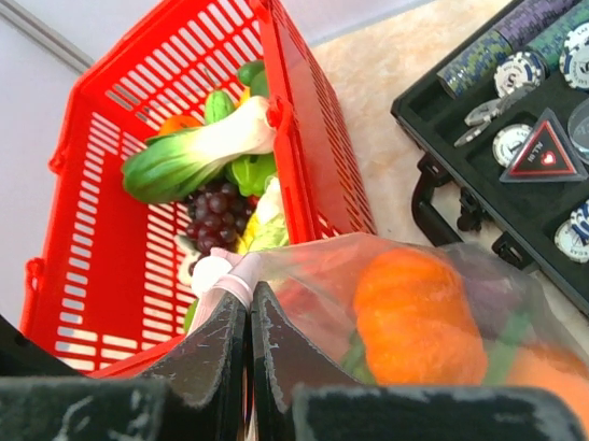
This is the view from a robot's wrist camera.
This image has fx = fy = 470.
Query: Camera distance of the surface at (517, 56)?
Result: Roughly 45 cm from the viewpoint.
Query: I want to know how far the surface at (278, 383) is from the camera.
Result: Estimated at 7 cm.
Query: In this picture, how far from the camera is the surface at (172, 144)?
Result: About 52 cm from the camera.
